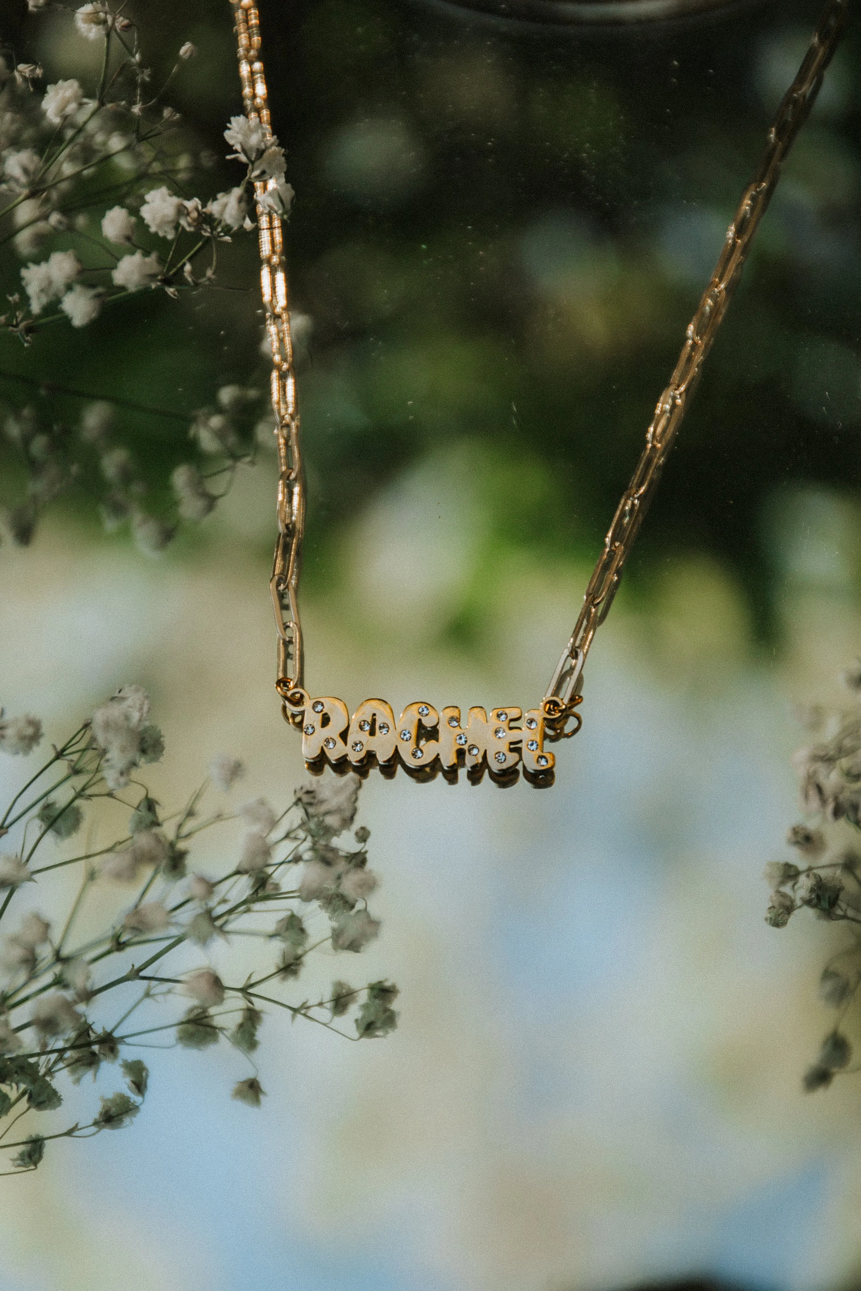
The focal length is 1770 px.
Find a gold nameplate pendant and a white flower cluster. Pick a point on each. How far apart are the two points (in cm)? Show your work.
Gold nameplate pendant: pixel (427, 737), depth ≈ 22.1 cm
White flower cluster: pixel (125, 735), depth ≈ 21.8 cm
Offset in the image plane ≈ 3.7 cm
Depth offset = 22.1 − 21.8 = 0.3 cm
Distance = √(offset in the image plane² + depth offset²) = √(3.7² + 0.3²) = 3.7 cm
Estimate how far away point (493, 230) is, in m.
0.254
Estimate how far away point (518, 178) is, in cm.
25.8
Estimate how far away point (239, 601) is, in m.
0.232
